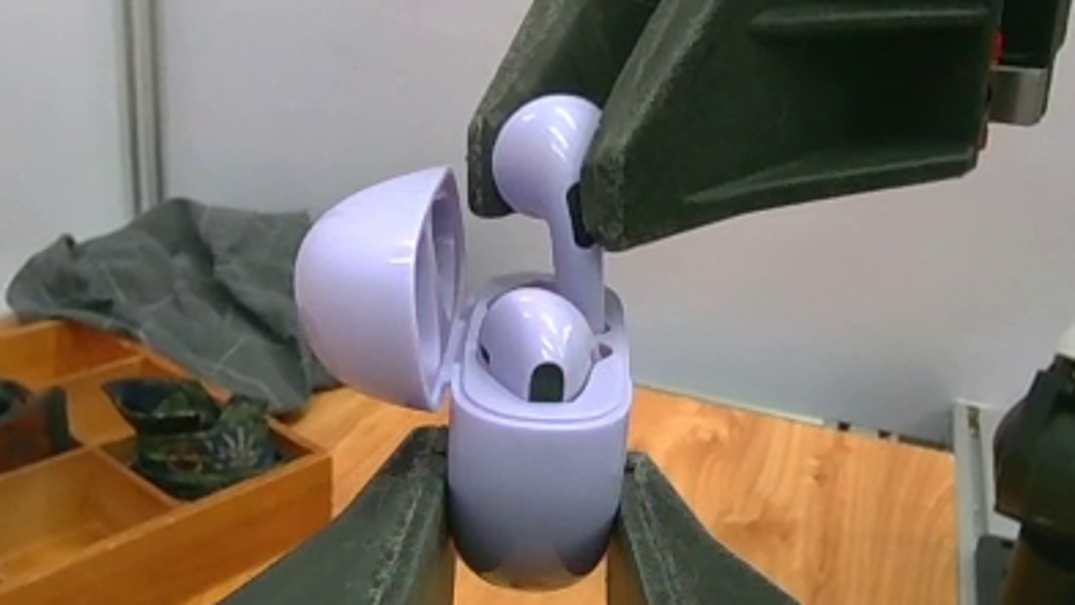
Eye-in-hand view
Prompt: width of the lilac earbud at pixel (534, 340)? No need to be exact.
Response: 13 mm, roughly.

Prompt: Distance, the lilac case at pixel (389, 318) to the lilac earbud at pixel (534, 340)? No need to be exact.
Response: Approximately 15 mm.

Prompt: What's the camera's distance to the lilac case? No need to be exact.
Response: Estimated at 113 mm.

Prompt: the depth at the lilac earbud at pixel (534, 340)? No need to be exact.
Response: The depth is 114 mm.

